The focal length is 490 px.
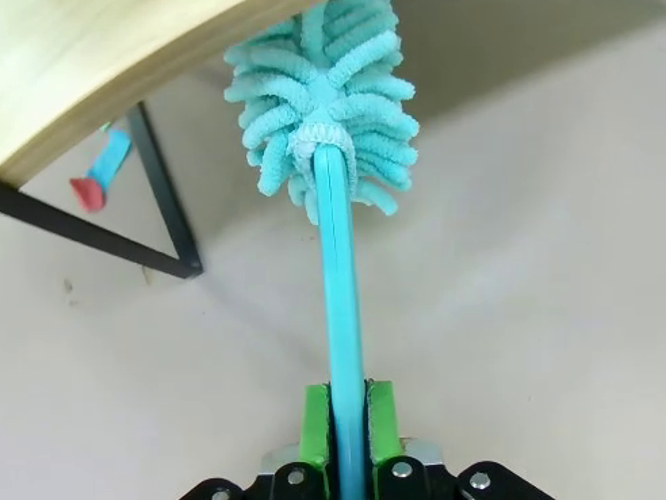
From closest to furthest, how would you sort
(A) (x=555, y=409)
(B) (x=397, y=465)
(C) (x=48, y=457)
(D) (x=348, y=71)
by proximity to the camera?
(B) (x=397, y=465) → (D) (x=348, y=71) → (A) (x=555, y=409) → (C) (x=48, y=457)

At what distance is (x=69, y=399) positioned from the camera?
26.6 centimetres

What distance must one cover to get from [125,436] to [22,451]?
9.1 centimetres

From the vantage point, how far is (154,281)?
0.892 feet

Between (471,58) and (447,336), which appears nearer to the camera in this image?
(447,336)

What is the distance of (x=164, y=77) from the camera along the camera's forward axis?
0.121 meters

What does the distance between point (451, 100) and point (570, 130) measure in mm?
71

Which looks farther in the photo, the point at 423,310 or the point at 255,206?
the point at 255,206

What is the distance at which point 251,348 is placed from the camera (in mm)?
255

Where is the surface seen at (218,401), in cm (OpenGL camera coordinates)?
(-6.1, -8.1, -25.1)

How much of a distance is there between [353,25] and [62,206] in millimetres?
239

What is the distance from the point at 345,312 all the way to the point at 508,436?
145 millimetres

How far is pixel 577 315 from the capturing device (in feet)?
0.760

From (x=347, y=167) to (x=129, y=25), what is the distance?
7.8 centimetres

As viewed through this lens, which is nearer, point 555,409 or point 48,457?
point 555,409

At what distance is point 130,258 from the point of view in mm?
202

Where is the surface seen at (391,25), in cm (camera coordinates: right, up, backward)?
(2.0, 7.6, -15.4)

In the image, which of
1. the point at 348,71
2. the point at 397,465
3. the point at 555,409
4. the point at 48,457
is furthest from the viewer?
the point at 48,457

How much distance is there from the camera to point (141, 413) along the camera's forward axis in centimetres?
25.7

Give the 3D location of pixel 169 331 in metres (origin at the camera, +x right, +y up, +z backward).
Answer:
(-0.092, -0.045, -0.264)

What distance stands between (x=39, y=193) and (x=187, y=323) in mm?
153

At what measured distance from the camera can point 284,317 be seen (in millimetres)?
255

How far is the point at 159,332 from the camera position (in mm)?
265
